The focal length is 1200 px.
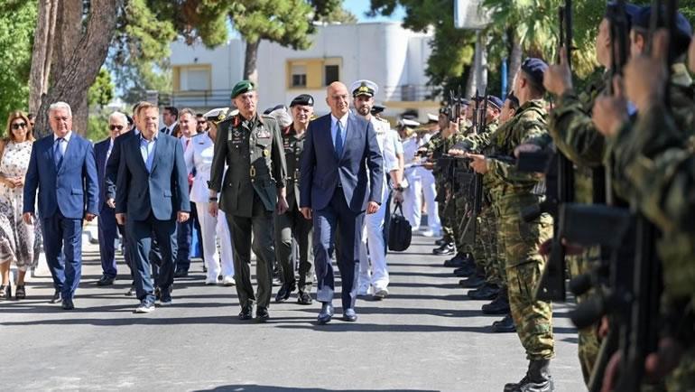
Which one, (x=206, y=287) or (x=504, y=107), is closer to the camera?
(x=504, y=107)

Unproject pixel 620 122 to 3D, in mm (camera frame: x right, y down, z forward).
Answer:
(957, -258, 4223)

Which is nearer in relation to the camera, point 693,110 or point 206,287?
point 693,110

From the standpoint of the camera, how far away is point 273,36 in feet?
120

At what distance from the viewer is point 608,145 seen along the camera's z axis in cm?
447

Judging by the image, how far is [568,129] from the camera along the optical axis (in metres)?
5.12

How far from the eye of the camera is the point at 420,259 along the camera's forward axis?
17453 mm

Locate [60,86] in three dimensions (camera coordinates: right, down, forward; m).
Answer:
(-4.61, -1.76, 19.36)

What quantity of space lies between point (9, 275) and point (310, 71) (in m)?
56.6

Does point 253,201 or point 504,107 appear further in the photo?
point 253,201

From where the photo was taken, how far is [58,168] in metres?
12.1

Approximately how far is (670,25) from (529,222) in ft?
11.7

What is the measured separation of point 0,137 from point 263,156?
12.9 ft

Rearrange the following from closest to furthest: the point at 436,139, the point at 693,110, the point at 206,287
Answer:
the point at 693,110 < the point at 206,287 < the point at 436,139

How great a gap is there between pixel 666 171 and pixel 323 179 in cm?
714

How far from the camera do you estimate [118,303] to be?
12414 millimetres

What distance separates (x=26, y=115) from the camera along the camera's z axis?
13.1 metres

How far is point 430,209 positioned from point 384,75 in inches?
1792

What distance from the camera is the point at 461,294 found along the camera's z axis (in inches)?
517

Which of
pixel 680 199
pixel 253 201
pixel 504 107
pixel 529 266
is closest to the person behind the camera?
pixel 680 199

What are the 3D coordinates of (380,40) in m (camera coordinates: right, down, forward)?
(1.82, -8.61, 66.62)

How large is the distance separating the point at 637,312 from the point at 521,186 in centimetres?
394

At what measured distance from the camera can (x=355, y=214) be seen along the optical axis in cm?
1074
